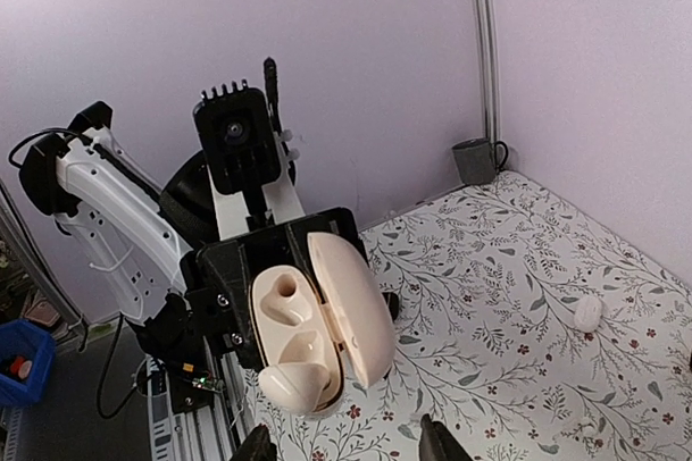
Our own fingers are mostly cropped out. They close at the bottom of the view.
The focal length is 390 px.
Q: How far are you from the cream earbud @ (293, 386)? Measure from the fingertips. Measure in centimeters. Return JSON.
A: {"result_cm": 2.1}
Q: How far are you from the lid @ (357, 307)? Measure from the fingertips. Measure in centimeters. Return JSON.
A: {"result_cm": 3.7}
